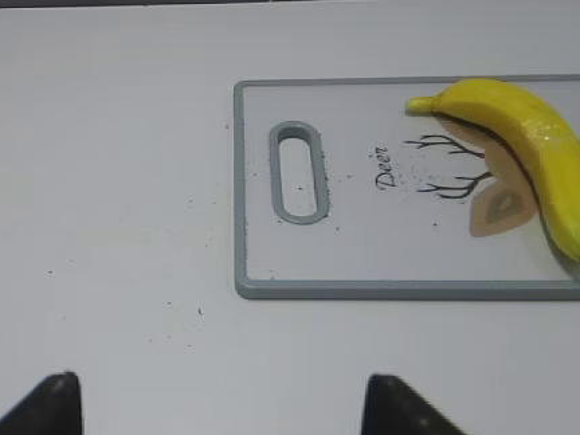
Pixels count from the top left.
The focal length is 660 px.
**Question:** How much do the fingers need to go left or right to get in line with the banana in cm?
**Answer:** Just about 22.7 centimeters to the right.

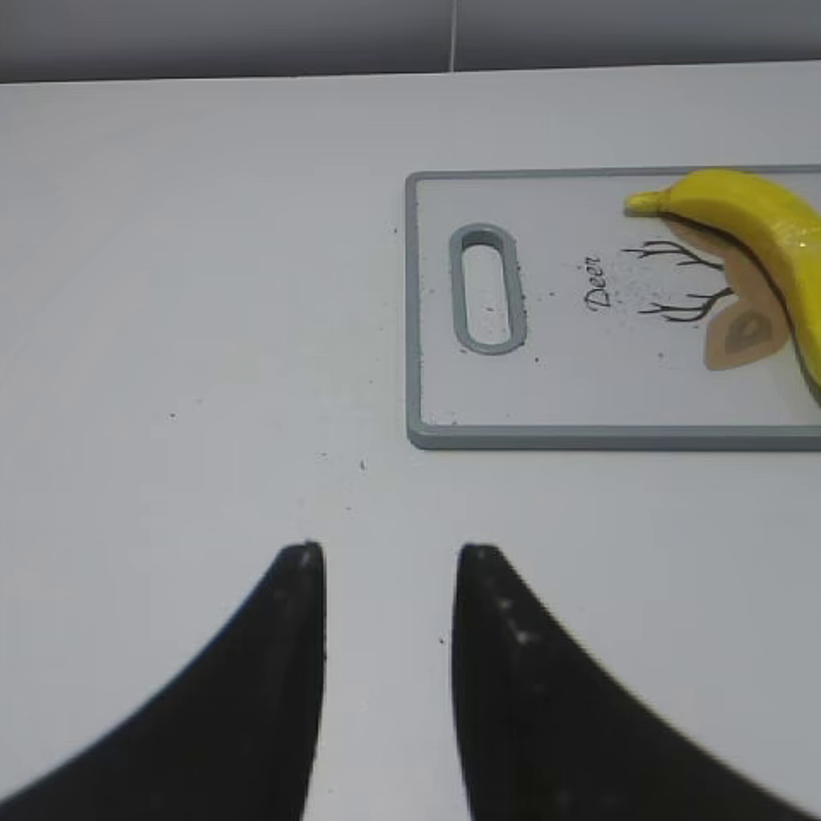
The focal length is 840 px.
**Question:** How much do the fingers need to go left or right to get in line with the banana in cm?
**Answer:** Just about 22.7 centimeters to the right.

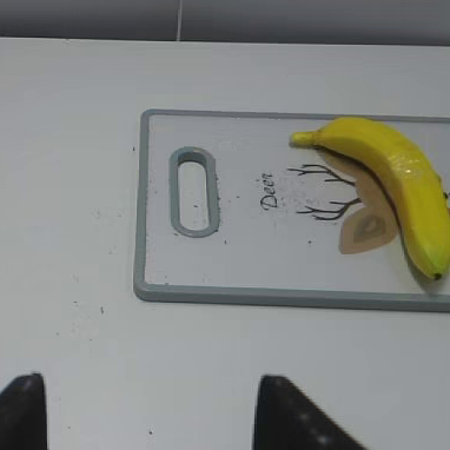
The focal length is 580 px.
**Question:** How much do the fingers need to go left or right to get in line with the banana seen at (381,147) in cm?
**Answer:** Just about 19.6 centimeters to the right.

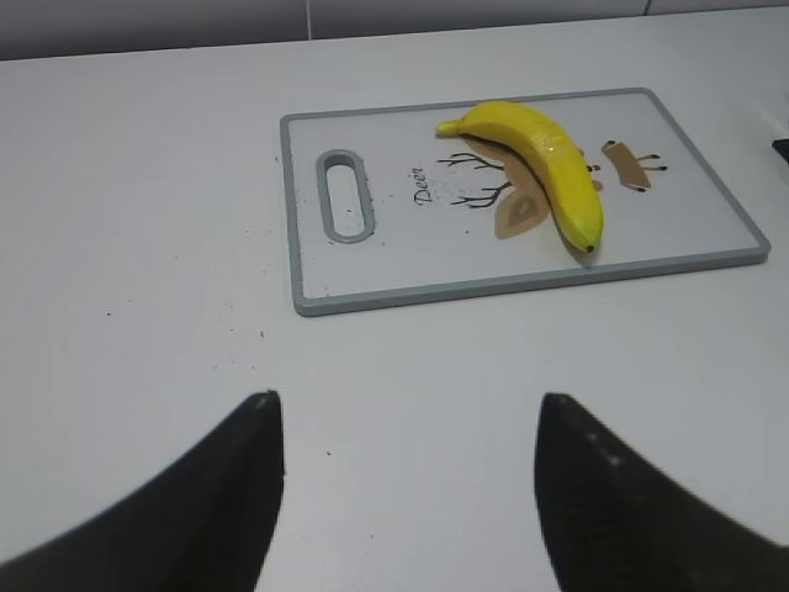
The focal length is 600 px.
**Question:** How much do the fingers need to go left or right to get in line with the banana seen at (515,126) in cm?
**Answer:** Just about 9.4 centimeters to the right.

